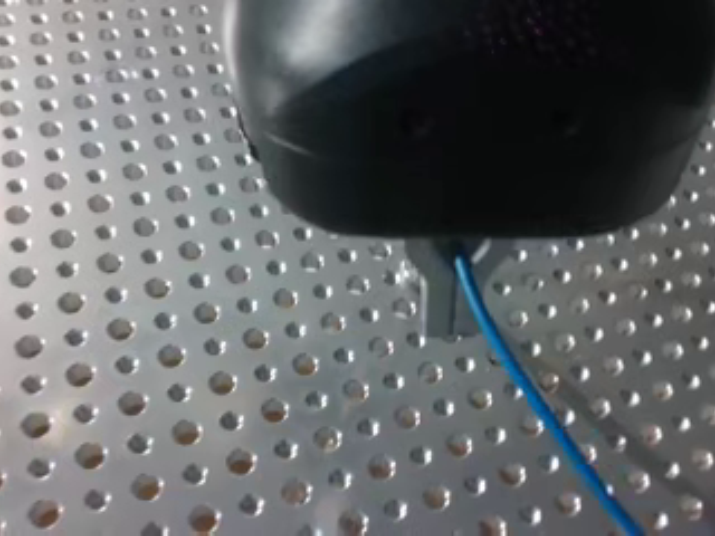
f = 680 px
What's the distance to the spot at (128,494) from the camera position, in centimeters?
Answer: 20.8 cm
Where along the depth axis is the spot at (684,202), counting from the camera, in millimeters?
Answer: 310 mm
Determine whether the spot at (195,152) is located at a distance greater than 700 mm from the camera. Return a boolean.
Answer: false
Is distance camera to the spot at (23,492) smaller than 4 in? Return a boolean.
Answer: false
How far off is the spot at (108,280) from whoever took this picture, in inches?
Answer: 9.8 in
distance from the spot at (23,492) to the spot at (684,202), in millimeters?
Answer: 288 mm
